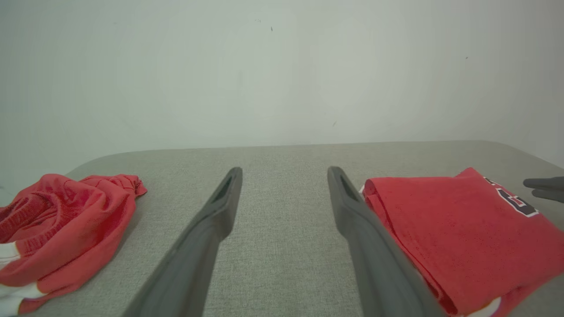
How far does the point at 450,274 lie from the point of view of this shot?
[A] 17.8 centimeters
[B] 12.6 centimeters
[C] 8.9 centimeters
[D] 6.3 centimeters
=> A
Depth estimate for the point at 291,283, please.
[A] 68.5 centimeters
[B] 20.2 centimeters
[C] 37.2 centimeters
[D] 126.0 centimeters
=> B
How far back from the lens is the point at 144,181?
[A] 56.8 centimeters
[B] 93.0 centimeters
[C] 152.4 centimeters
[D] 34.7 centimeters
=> D
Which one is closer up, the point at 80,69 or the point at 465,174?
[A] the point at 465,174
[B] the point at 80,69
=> A
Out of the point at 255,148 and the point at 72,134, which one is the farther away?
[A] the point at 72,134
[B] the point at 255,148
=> A
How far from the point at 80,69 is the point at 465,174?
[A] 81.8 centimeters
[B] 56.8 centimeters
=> A
